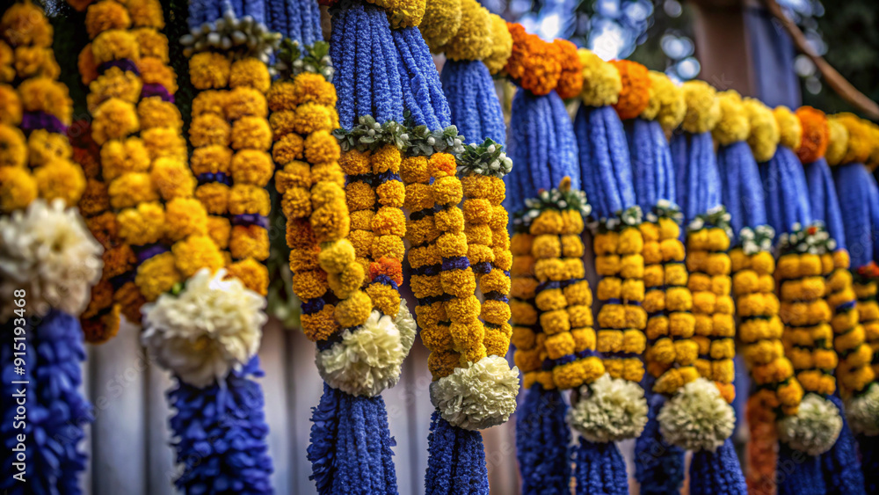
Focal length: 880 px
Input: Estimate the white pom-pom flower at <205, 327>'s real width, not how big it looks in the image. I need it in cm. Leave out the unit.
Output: 11.0
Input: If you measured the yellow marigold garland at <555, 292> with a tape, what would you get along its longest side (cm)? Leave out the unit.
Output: 24.4
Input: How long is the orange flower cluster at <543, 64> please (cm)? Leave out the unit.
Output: 11.9
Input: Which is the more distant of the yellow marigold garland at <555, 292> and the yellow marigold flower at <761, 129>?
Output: yellow marigold flower
